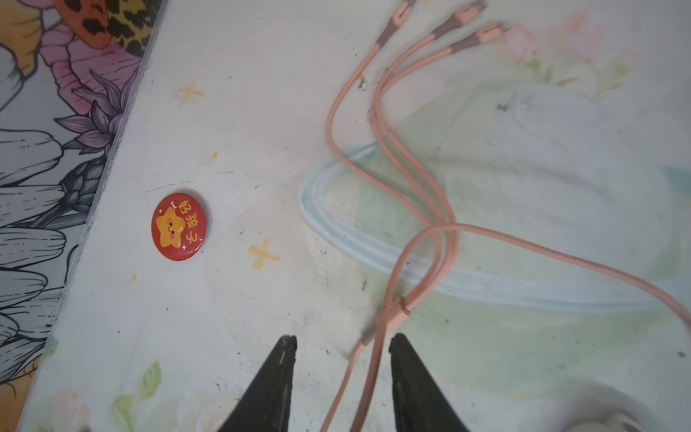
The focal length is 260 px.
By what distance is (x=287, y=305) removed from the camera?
194mm

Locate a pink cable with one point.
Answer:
(394, 280)

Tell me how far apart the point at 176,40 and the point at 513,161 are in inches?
10.75

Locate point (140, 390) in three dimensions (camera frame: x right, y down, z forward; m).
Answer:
(-0.165, 0.130, 0.212)

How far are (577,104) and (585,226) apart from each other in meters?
0.07

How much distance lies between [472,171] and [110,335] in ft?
1.01

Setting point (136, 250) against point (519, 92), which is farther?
point (136, 250)

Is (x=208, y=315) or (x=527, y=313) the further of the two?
(x=208, y=315)

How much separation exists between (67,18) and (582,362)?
440 mm

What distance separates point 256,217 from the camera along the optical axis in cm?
19.7

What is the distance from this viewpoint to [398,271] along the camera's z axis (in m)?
0.18

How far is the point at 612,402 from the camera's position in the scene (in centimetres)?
16.5

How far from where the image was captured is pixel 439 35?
0.18m

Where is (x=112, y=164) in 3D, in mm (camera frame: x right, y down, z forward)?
(-195, -41, 213)

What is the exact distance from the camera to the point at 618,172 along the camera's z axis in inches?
6.42

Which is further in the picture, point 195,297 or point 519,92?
point 195,297

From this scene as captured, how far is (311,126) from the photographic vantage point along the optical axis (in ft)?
0.62

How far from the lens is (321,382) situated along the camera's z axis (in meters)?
0.19
